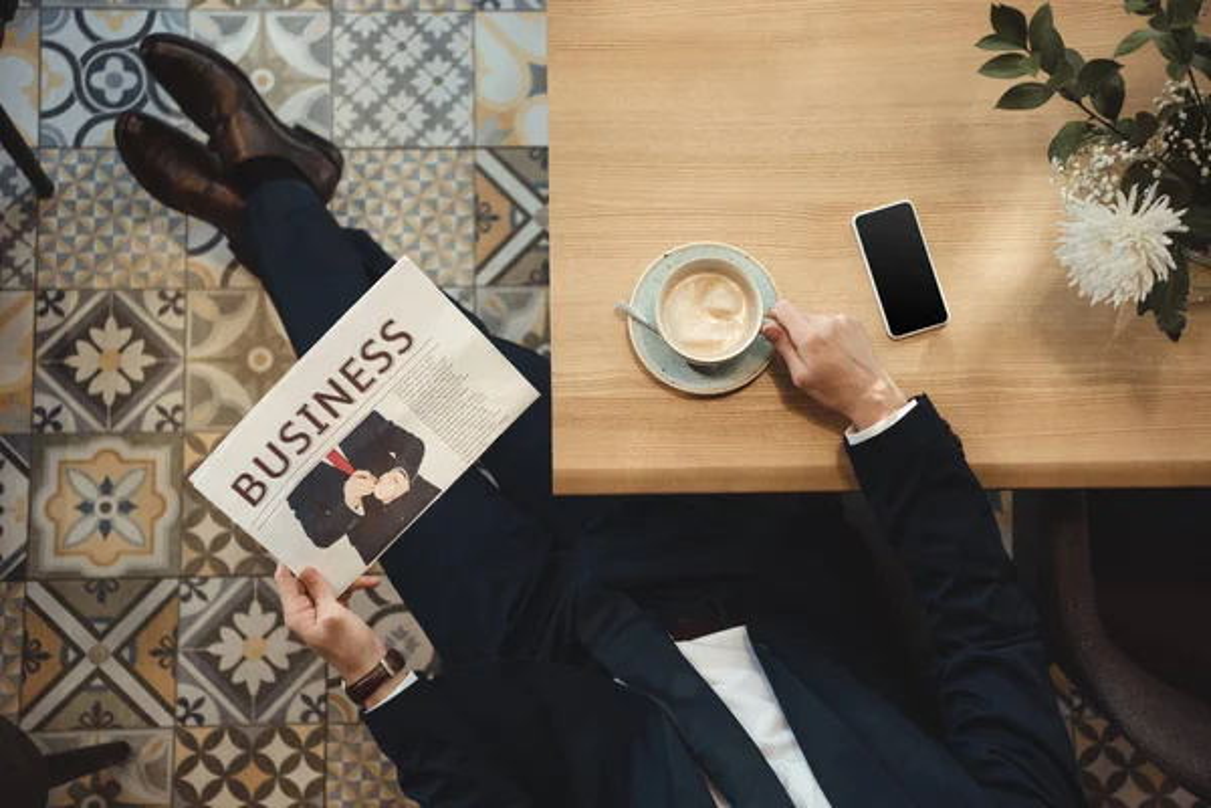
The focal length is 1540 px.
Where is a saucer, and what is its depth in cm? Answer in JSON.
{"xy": [669, 356], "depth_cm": 148.5}
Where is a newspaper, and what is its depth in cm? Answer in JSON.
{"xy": [364, 429], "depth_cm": 166.1}
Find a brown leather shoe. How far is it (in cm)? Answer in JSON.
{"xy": [237, 112], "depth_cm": 202.7}
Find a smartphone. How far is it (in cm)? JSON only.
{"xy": [901, 269], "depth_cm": 149.3}
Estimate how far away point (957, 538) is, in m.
1.52
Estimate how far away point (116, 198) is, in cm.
216.8
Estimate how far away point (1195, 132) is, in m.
1.37
